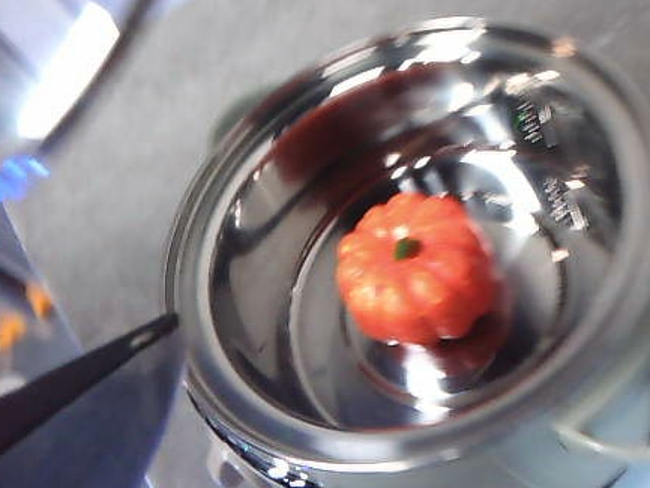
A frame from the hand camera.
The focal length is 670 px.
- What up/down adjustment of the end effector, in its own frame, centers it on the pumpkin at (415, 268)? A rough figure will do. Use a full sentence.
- In the tool frame, the vertical correction needed to align with the pumpkin at (415, 268) is 7 cm down.
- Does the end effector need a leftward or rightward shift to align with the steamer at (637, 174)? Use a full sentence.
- Relative to the end effector, the steamer at (637, 174) falls on the right.
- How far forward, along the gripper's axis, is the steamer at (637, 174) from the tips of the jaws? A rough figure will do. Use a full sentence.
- Measured along the approach axis, the fingertips are short of the steamer at (637, 174) by 15 cm.
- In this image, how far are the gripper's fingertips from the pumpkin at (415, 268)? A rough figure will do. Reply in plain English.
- Straight-line range from the fingertips to the pumpkin at (415, 268): 19 cm.
